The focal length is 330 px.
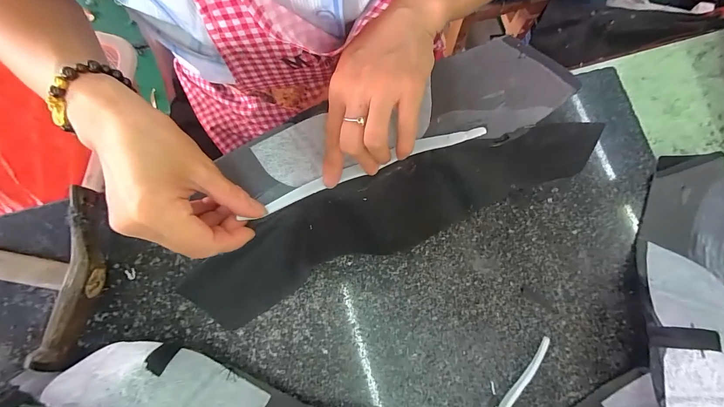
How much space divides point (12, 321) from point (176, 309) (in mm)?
136

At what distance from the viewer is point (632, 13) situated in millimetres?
463

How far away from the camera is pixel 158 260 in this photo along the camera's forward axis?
28.4 cm

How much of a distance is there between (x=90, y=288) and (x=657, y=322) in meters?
0.43

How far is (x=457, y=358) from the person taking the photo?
0.27m

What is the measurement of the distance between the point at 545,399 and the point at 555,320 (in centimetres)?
6.1

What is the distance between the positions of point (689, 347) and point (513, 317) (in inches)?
4.27

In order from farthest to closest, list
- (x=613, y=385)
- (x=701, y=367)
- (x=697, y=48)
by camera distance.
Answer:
(x=697, y=48) → (x=613, y=385) → (x=701, y=367)

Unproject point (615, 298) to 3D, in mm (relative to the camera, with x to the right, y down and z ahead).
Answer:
(209, 78, 274)

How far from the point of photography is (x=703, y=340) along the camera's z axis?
0.736 ft

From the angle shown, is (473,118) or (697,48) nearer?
(473,118)

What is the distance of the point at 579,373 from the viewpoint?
264 mm

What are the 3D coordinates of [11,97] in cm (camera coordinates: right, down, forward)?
(-49.5, -15.0, 47.0)

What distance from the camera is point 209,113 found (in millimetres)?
407

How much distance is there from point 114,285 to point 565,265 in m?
0.38

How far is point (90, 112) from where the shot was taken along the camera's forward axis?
21.8 centimetres

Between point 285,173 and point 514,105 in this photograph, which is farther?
point 285,173

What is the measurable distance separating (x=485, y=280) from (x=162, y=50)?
57.3 cm

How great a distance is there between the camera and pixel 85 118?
221mm

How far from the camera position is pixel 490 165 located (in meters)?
0.28

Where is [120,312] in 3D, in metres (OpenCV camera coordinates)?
(-0.201, 0.091, 0.277)

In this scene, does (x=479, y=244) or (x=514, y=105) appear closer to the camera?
(x=514, y=105)

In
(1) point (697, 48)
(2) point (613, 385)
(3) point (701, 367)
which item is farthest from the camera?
(1) point (697, 48)
